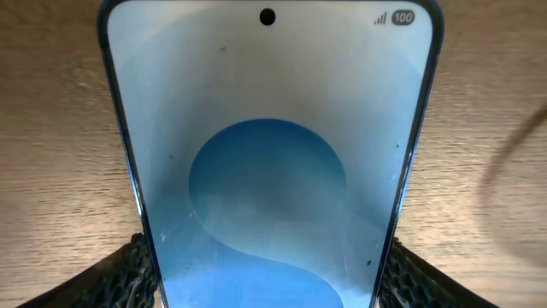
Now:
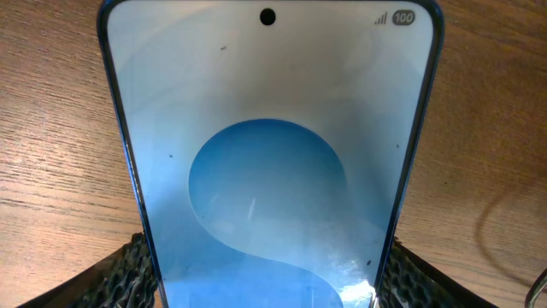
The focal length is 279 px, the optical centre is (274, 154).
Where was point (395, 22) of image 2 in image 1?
moved
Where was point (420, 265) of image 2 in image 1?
on the gripper
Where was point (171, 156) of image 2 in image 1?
moved
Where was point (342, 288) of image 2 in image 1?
moved
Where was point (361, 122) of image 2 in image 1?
moved
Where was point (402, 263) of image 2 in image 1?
on the gripper
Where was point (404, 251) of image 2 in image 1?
on the gripper
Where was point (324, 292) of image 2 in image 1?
moved
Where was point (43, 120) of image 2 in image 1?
out of view
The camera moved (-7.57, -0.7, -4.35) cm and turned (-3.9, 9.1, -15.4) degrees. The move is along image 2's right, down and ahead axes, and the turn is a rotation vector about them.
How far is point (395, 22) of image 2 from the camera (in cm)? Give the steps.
In image 1: it moved, so can't triangulate
Estimated depth ≈ 5.9 cm
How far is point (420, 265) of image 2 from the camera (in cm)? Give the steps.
In image 1: it moves with the camera, so can't triangulate
Estimated depth ≈ 7.3 cm
